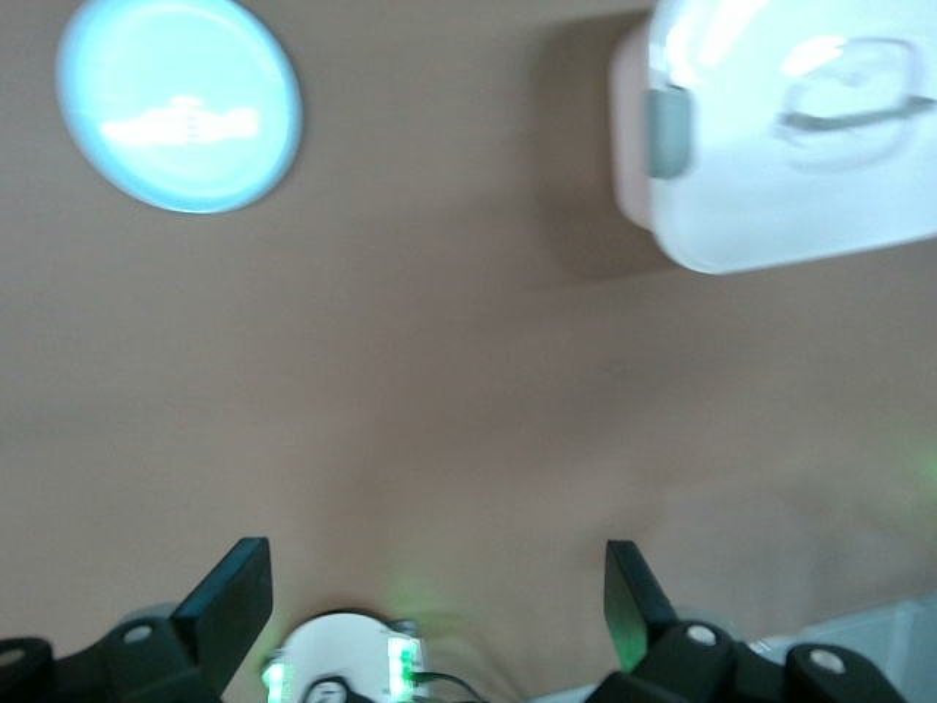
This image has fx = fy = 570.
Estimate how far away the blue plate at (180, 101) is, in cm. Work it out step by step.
Physical size ≈ 19.8 cm
Opposite edges: (60, 106), (300, 106)
Size in pixels = 300 − 60 = 240 px
Depth = focal length × physical size / size in pixels = 570 × 19.8 / 240 = 47.0 cm
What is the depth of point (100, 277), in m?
0.541
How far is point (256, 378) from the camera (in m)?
0.602
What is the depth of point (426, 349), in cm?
62.6
